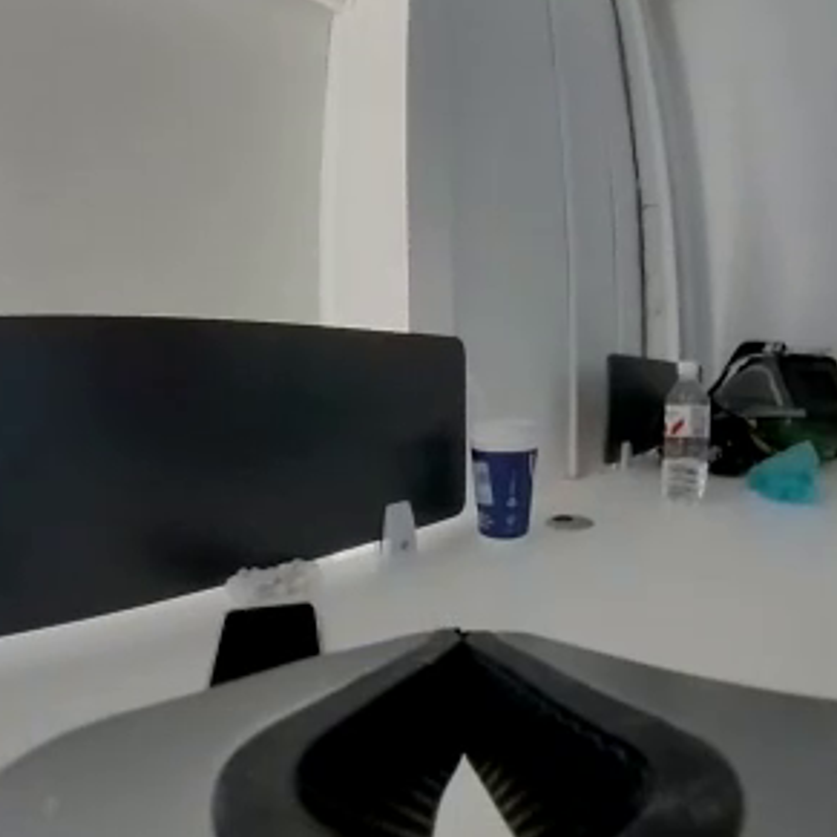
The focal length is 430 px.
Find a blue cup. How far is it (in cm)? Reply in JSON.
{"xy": [504, 447], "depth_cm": 48.3}
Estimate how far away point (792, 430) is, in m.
0.838
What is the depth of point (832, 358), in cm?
90.1
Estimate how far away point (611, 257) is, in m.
1.163
